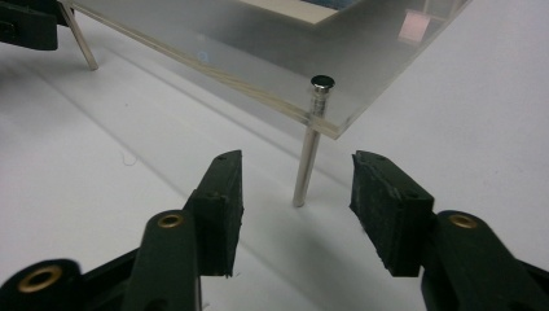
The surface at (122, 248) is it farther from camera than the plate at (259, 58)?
Yes.
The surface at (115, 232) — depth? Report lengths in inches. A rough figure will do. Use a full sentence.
The distance from the camera to the surface at (115, 232) is 6 inches.
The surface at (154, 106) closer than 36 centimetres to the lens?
Yes.
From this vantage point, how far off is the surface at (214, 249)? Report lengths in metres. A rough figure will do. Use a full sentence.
Along the camera's viewing axis, the surface at (214, 249) is 0.07 metres out.
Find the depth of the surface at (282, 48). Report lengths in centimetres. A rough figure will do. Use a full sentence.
The surface at (282, 48) sits 11 centimetres from the camera.
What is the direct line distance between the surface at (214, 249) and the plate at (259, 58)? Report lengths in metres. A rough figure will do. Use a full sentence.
The surface at (214, 249) and the plate at (259, 58) are 0.07 metres apart.
